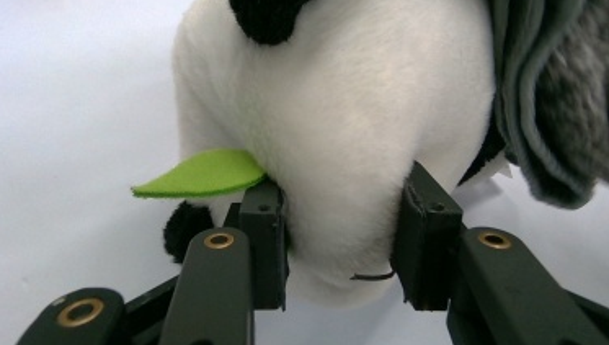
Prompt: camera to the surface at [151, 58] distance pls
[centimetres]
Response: 23 centimetres.

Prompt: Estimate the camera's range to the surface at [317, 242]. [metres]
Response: 0.09 metres.

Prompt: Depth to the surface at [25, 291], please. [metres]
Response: 0.13 metres.

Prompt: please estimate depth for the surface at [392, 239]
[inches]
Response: 4 inches.

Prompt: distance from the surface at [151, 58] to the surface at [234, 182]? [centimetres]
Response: 18 centimetres.

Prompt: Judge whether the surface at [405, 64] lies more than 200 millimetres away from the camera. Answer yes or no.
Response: No.

